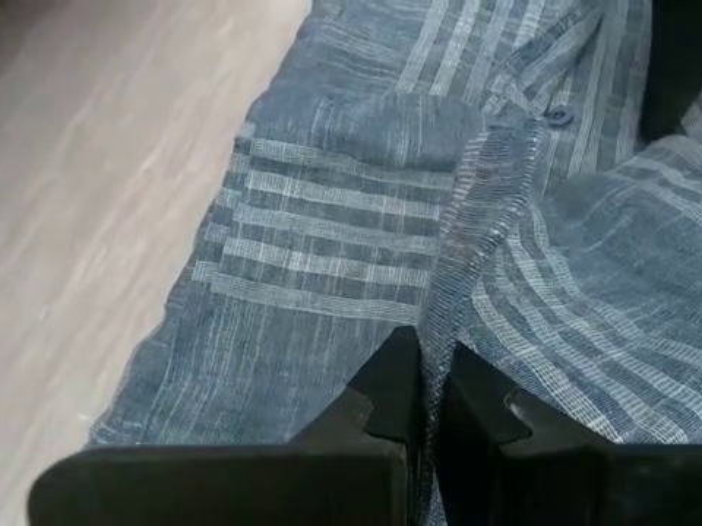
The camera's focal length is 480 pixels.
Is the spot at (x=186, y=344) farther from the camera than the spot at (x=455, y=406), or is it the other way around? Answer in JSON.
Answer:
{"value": "spot at (x=186, y=344)"}
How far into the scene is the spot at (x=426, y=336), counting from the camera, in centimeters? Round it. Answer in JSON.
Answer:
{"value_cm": 9}
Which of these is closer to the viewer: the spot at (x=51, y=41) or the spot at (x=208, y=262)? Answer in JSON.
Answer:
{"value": "spot at (x=208, y=262)"}
